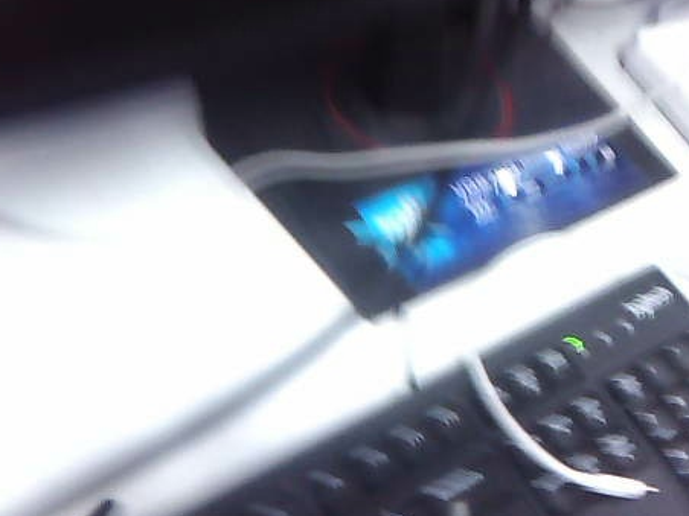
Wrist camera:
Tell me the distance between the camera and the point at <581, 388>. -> 329 mm
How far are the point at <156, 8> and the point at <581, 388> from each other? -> 248 mm
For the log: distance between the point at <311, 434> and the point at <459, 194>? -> 167 mm
